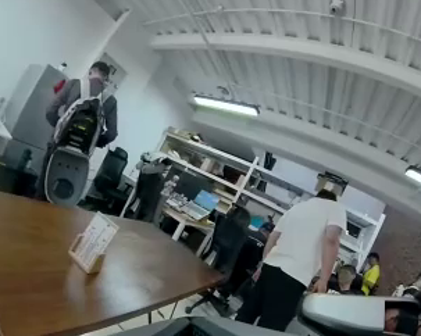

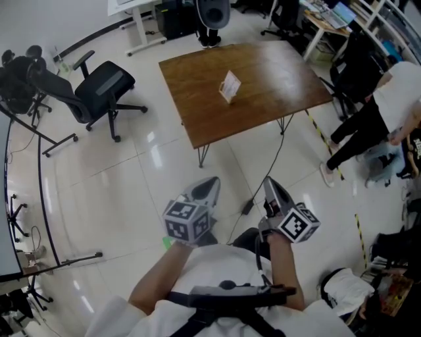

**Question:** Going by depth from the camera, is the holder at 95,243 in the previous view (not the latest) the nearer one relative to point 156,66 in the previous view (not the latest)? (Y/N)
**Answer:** Y

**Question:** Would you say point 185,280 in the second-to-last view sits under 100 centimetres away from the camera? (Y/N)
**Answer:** Y

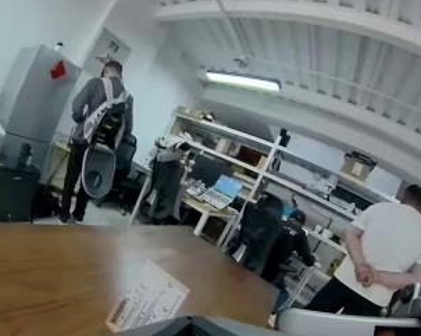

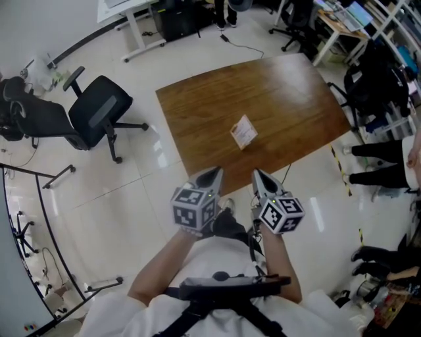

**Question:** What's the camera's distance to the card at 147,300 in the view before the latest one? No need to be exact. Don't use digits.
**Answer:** twenty-eight centimetres

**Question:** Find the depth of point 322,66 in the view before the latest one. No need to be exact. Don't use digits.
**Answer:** two hundred fifty centimetres

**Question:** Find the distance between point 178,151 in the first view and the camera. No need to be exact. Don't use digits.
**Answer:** four hundred forty-seven centimetres

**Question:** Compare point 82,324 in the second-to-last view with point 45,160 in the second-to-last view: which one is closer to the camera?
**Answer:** point 82,324 in the second-to-last view

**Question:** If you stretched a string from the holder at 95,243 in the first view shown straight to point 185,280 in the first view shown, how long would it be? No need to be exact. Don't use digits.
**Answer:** forty centimetres

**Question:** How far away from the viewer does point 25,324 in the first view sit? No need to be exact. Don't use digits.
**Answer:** twenty centimetres

